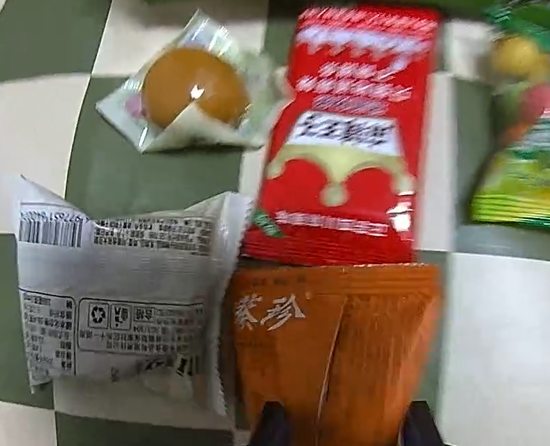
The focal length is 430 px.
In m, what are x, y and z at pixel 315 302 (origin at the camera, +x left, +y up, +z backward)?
(-0.011, -0.021, -0.113)

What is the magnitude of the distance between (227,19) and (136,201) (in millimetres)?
81

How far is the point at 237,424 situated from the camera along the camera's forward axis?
0.133 m

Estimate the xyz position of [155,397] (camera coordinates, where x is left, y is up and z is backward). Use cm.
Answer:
(4.3, -5.8, -13.6)

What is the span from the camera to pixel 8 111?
0.156 metres

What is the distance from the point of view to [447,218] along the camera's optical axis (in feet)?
0.451

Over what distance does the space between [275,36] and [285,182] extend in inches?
2.45

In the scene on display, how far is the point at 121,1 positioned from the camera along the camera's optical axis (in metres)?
0.166

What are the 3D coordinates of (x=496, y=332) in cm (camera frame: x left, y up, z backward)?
(-7.4, -3.5, -12.7)

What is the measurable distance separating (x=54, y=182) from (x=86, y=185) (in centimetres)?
1.5

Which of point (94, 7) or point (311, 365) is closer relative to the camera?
point (311, 365)

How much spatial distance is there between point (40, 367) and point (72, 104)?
0.100 m

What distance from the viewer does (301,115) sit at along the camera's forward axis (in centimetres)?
14.5

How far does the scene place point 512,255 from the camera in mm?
132

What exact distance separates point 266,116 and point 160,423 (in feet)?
0.367

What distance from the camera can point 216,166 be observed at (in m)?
0.145

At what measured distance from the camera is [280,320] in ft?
0.384

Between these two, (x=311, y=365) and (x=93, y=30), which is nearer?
(x=311, y=365)

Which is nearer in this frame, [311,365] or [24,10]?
[311,365]

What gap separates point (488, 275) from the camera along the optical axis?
13.2 centimetres
